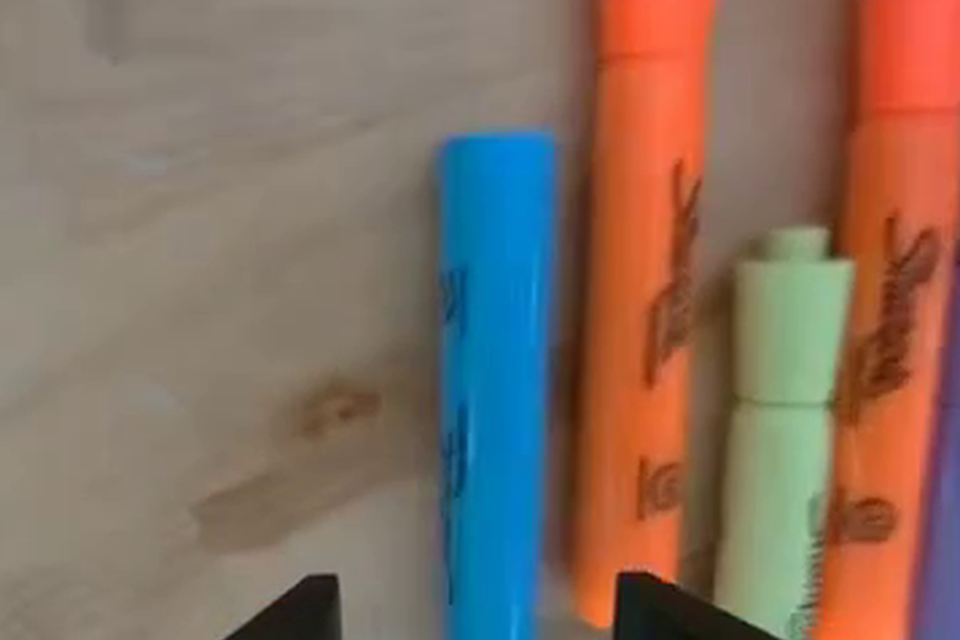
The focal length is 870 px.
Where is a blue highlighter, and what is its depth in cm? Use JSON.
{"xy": [493, 471], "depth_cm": 14.7}
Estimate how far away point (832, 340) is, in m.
0.15
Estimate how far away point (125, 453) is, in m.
0.16
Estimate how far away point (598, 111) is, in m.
0.14
